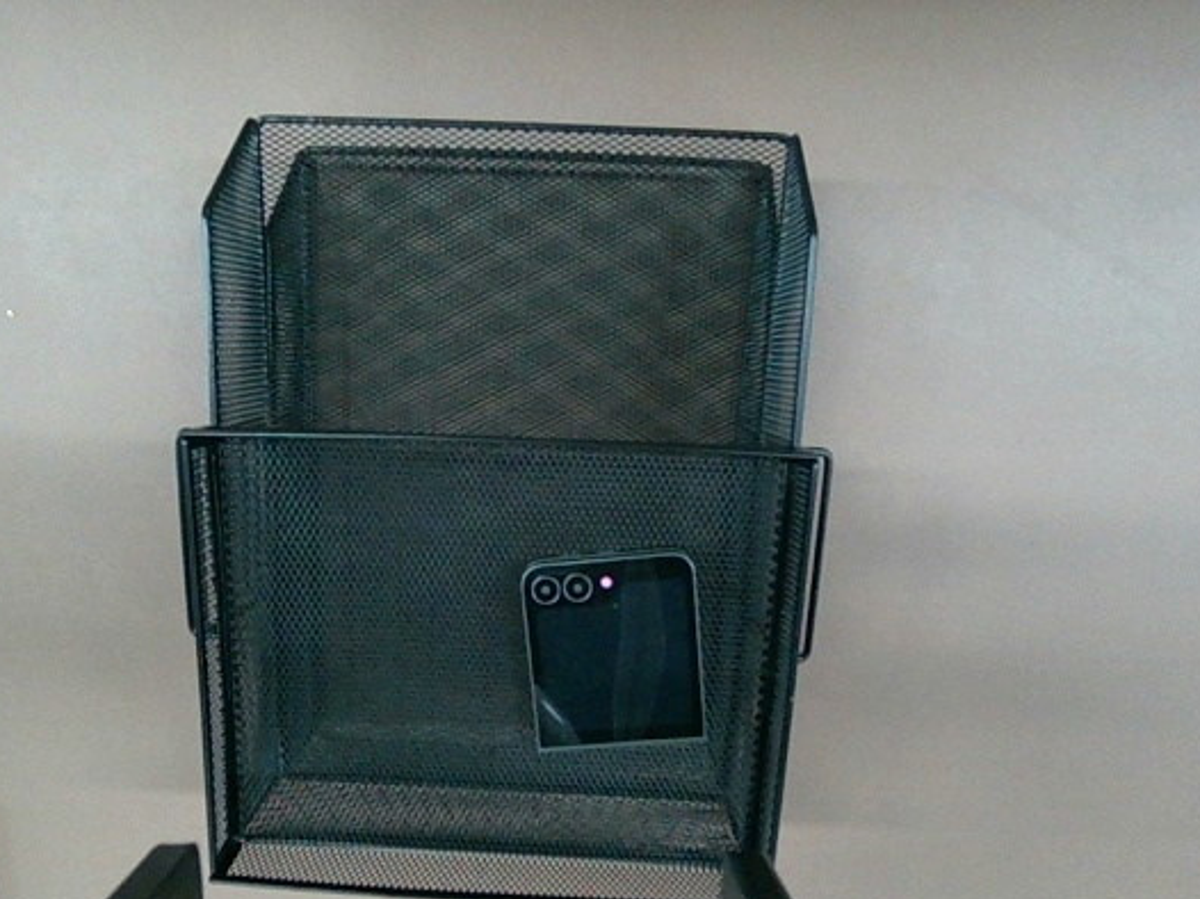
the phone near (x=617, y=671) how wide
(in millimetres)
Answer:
~71 mm
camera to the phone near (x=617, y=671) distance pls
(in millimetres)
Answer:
~375 mm
